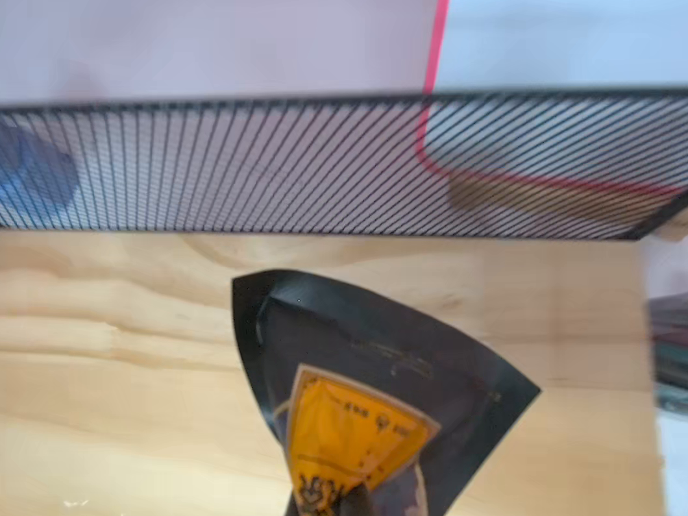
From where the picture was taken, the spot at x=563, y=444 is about 6.5 inches away.
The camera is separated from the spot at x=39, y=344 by 7.6 inches.
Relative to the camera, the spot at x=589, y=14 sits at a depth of 9.3 inches.
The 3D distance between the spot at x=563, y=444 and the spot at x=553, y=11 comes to 8.1 inches.
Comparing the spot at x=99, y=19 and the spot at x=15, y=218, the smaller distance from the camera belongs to the spot at x=15, y=218.
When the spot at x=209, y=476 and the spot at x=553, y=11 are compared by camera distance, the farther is the spot at x=553, y=11.
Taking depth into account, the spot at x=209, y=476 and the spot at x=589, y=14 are 11.1 inches apart.
